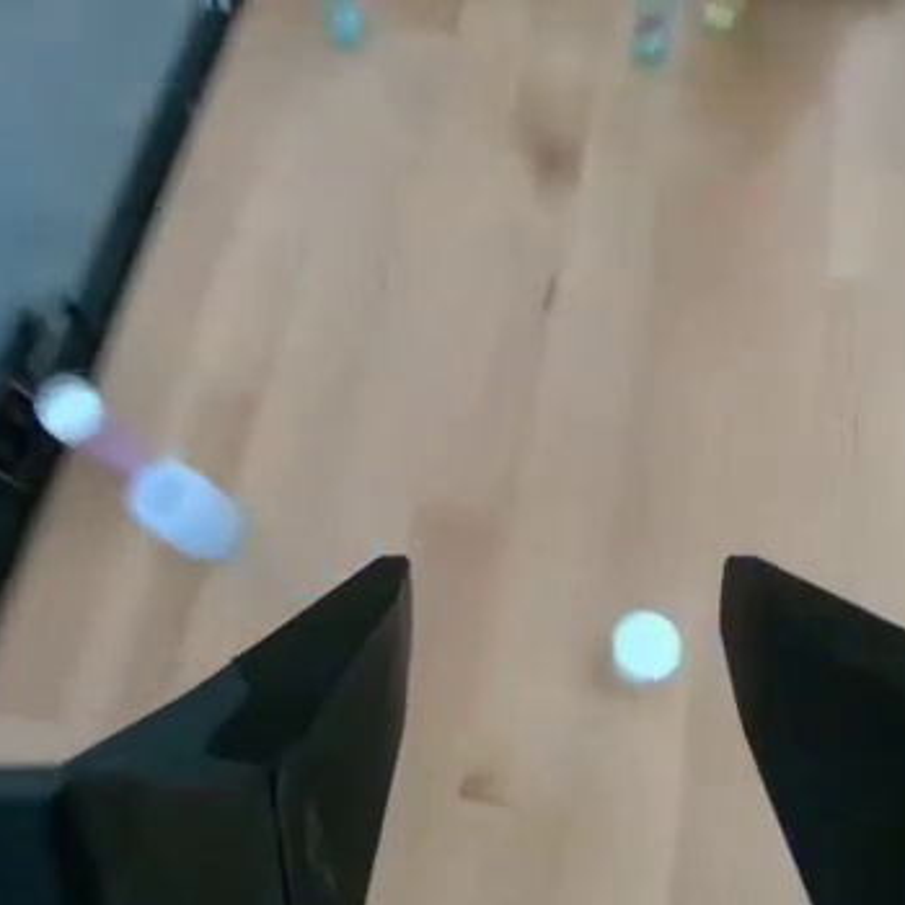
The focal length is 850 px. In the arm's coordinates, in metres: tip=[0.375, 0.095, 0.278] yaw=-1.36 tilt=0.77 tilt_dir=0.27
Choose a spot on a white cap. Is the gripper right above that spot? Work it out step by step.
White cap: at (65, 399)
Spot straight below the gripper: (544, 766)
Offset right in the picture ≈ -0.210 m
Offset up in the picture ≈ 0.150 m
Picture right, in the arm's axes = (cos(yaw), sin(yaw)) = (cos(-1.36), sin(-1.36)) = (0.209, -0.978)
Picture up, in the arm's axes = (-sin(yaw), cos(yaw)) = (0.978, 0.209)
Move = offset right × picture right + offset up × picture up = -0.210 × (0.209, -0.978) + 0.150 × (0.978, 0.209) = (0.103, 0.237) m
Goal = tip + move = (0.375, 0.095) + (0.103, 0.237) = (0.478, 0.332) m
Length of the move = √(0.103² + 0.237²) = 0.258 m
Lined up (within 0.02 m)? 0.258 ≥ 0.02, so no
